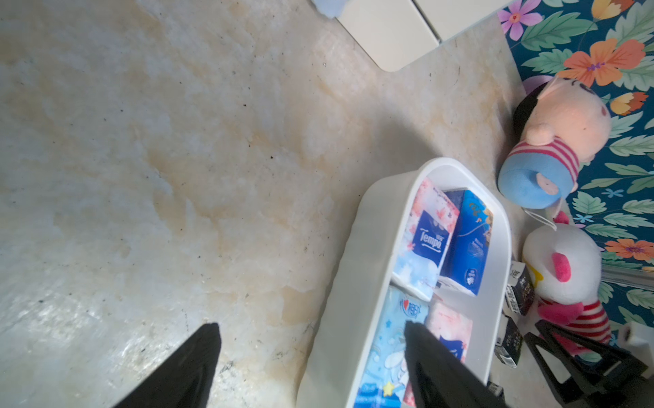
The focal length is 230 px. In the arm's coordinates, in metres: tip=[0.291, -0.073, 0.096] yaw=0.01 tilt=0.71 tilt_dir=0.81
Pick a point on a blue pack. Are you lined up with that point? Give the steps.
Blue pack: pixel (462, 272)
Going straight down, the gripper lands at: (258, 280)
Gap right in the image ≈ 0.146 m
Gap up in the image ≈ 0.001 m
Image right, in the arm's axes = (cos(yaw), sin(yaw)) = (cos(0.01), sin(0.01)) = (1.000, 0.010)
Image up, in the arm's axes = (-sin(yaw), cos(yaw)) = (-0.010, 1.000)
Move = gap right × image right + gap up × image up = 0.146 × (1.000, 0.010) + 0.001 × (-0.010, 1.000) = (0.146, 0.002) m
Goal = tip + move = (0.291, -0.073) + (0.146, 0.002) = (0.437, -0.071) m
Distance to move = √(0.146² + 0.002²) = 0.146 m
Lined up (within 0.02 m)? 0.146 ≥ 0.02, so no
